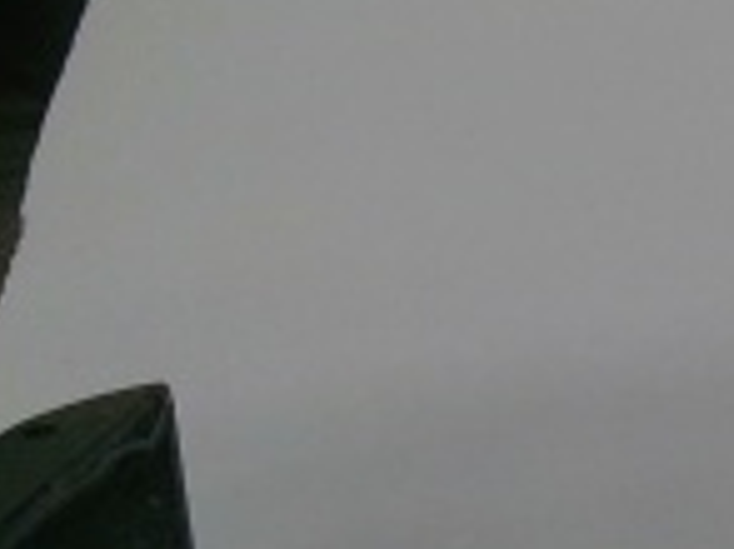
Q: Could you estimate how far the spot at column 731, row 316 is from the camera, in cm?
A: ~18.3 cm
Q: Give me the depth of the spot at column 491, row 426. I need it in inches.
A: ~7.1 in
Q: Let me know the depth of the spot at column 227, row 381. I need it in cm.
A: ~20.2 cm
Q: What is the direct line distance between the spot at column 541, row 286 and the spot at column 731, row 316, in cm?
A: ~3.5 cm
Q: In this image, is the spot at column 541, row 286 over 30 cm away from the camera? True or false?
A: False
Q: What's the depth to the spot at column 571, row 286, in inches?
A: ~7.7 in
